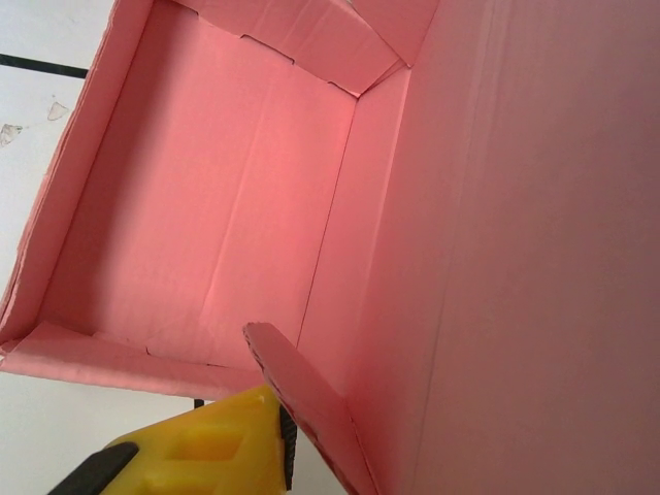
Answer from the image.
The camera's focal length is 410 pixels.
[INFO] pixel (178, 83) depth beyond pixel (177, 426) (centimeters): 9.6
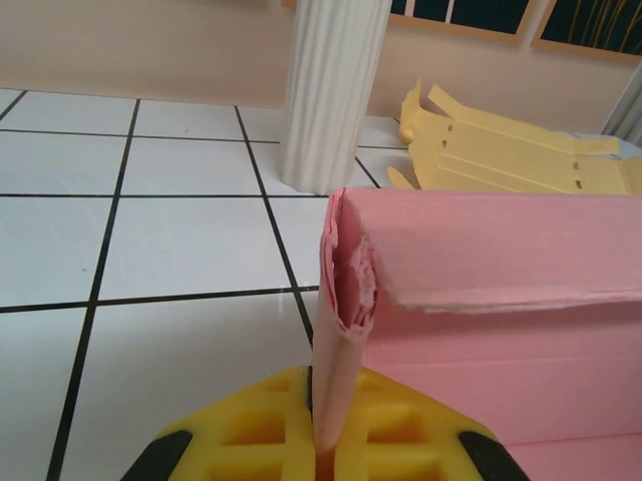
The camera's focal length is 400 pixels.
[INFO] pixel (307, 224) depth beyond pixel (296, 336) (centimeters): 8.1
